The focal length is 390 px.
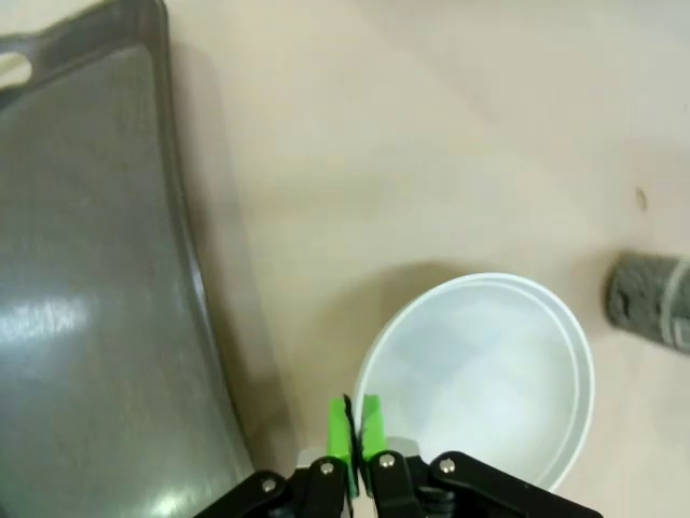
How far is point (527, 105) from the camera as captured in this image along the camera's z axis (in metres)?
0.191

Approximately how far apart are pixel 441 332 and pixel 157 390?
0.457 ft

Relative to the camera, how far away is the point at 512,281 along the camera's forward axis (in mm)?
146

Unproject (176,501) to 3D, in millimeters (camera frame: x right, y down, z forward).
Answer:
(-94, 137, 187)

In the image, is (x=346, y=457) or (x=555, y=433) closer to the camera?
(x=346, y=457)

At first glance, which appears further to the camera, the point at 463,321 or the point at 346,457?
the point at 463,321

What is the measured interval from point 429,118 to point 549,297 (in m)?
0.104

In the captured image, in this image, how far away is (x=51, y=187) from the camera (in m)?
0.157

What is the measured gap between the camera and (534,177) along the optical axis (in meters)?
0.197

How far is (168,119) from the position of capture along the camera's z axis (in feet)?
0.535

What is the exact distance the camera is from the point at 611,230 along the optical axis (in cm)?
21.0

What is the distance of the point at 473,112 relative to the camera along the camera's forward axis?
0.187m

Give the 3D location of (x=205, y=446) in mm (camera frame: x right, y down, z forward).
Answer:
(-69, 94, 184)

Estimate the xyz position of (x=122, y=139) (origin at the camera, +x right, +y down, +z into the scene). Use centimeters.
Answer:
(-10.2, -6.1, 16.0)

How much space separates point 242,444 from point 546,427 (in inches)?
6.04

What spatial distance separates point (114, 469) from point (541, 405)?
0.231 meters

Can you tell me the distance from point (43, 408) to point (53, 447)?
0.027 m

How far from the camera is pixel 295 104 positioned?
0.569 feet

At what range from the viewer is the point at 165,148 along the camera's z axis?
166mm

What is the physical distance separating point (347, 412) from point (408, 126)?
13.5 centimetres
